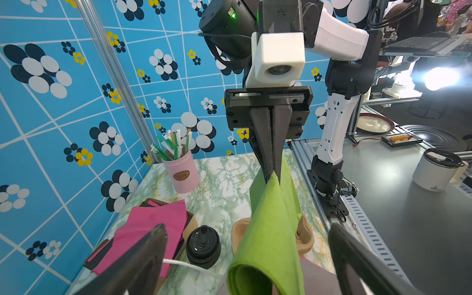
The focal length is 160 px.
The distance from the fingertips to the green napkin near 281,214 is 2.8 centimetres.
